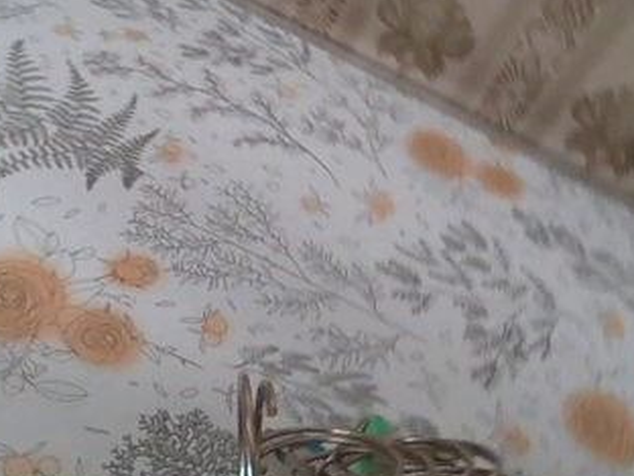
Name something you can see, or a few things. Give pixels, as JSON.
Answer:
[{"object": "green fleck", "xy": [372, 428]}]

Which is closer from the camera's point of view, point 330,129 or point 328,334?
point 328,334

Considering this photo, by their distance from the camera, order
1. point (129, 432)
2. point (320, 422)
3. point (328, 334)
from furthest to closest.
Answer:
point (328, 334) → point (320, 422) → point (129, 432)

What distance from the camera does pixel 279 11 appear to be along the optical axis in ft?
1.820

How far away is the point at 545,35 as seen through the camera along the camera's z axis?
19.93 inches

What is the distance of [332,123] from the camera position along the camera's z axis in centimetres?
47.2

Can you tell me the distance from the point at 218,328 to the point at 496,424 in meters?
0.136

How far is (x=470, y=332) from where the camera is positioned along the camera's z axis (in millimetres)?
405

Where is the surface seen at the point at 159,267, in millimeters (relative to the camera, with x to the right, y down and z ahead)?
(-74, 14, 365)

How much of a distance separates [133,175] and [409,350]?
0.161 metres

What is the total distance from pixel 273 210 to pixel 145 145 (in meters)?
0.076

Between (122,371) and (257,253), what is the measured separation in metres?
0.095

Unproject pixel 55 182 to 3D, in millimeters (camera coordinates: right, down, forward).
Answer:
(-127, -27, 376)

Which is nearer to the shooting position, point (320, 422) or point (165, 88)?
point (320, 422)

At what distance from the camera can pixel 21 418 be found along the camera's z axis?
0.298m

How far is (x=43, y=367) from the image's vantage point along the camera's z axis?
0.314 meters

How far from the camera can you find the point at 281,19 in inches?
21.41

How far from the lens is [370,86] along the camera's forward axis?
1.670 ft
